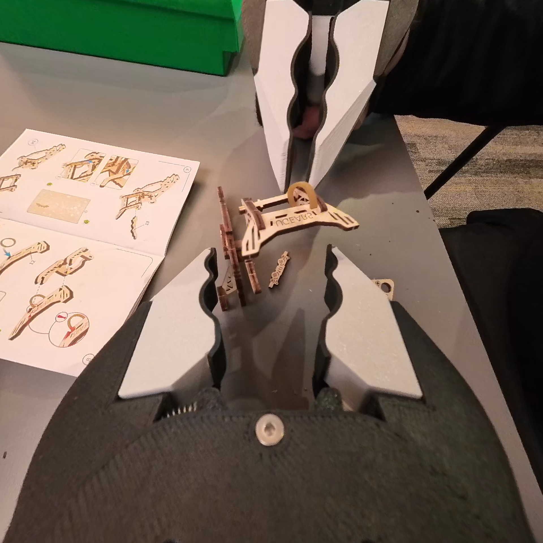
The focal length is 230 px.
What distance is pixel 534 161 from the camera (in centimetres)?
130.7

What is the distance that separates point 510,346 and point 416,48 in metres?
0.24

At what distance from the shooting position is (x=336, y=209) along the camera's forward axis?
0.379ft

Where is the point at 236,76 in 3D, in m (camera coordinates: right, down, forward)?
(-0.041, -0.227, 0.266)

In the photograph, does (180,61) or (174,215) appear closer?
(174,215)

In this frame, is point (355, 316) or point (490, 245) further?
point (490, 245)

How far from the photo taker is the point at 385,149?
238 mm

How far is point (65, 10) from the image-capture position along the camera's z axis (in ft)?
0.73

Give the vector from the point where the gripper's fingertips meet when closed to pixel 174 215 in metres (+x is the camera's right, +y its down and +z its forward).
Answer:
(-0.076, -0.029, 0.028)

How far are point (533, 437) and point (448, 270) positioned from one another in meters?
0.12

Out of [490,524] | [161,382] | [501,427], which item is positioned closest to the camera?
[490,524]

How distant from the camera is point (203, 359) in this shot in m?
0.07

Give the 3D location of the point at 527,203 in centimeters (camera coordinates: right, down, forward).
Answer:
(131.9, -35.0, 117.6)

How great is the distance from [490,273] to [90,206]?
33.5 cm

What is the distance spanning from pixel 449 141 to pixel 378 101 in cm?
156.4

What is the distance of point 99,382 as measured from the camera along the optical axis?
6.2cm

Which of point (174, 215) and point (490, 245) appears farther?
point (490, 245)

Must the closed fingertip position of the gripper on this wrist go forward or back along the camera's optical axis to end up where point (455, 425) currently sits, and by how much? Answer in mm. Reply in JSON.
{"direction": "back", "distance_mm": 98}

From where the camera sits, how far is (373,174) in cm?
22.3

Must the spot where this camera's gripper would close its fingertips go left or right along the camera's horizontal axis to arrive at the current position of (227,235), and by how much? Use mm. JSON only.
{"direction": "left", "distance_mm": 30}

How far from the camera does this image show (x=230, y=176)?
208mm

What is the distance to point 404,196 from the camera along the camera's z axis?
0.708 feet

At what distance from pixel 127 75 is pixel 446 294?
15.16 inches

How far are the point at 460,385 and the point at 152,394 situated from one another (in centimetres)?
8.2

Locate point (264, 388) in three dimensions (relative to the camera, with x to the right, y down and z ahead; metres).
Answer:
(-0.005, 0.074, 0.144)

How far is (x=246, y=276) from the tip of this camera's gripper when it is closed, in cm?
3.1

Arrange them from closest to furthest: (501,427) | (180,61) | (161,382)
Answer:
(161,382)
(501,427)
(180,61)
